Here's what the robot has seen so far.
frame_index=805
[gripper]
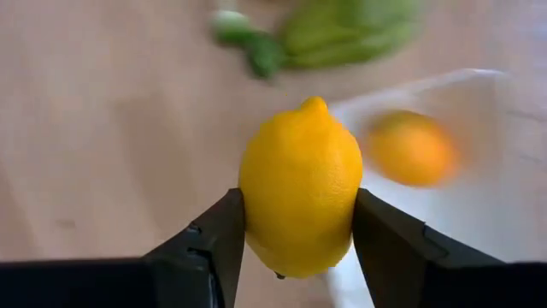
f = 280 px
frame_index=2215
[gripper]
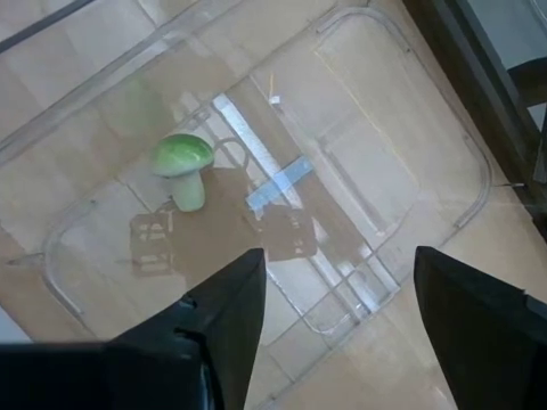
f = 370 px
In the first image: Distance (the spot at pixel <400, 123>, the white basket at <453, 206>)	0.132 m
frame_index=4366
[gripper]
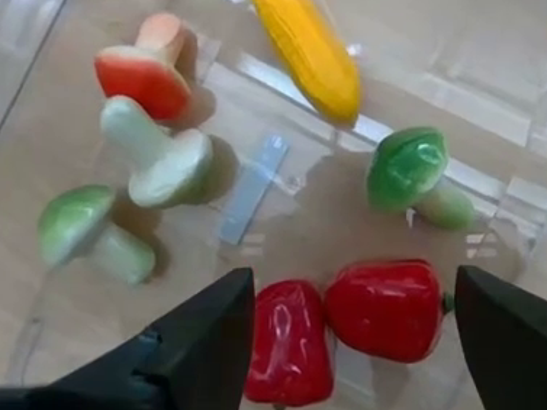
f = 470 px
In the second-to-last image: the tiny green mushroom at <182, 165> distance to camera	0.167 m
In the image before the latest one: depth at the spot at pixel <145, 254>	0.190 m
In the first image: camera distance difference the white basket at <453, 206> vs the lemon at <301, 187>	0.179 m
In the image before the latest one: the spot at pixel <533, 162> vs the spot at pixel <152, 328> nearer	The spot at pixel <152, 328>
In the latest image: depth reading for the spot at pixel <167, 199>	0.142 m
